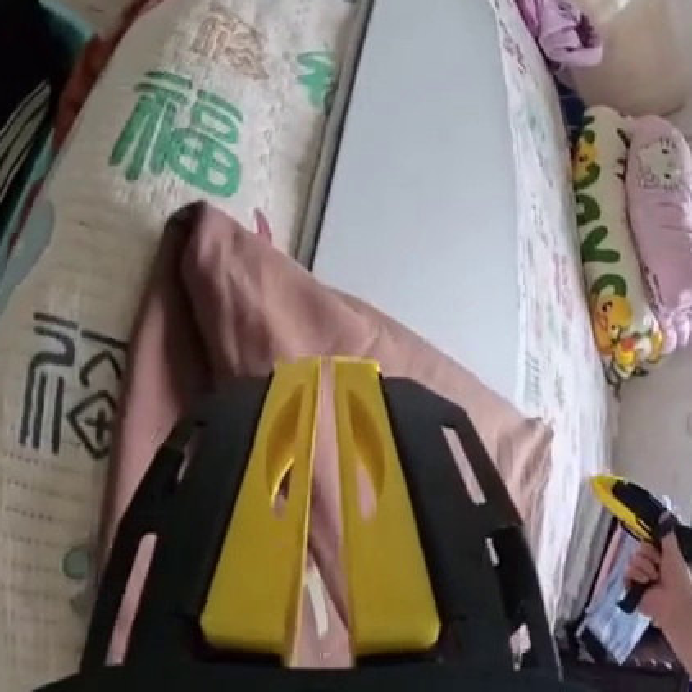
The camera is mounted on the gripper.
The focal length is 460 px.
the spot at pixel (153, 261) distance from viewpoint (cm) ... 20.7
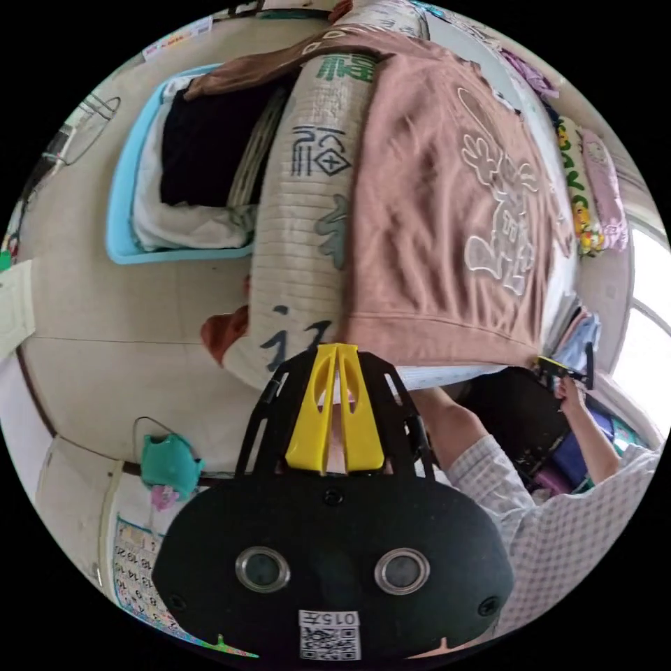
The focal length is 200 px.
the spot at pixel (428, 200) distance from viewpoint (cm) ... 14.5
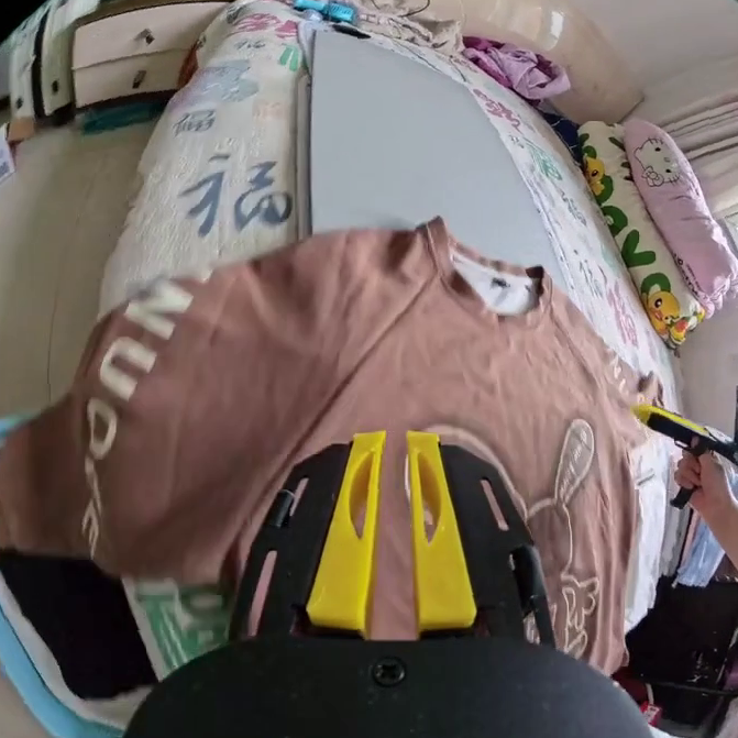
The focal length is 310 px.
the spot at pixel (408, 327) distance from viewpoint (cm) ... 23.1
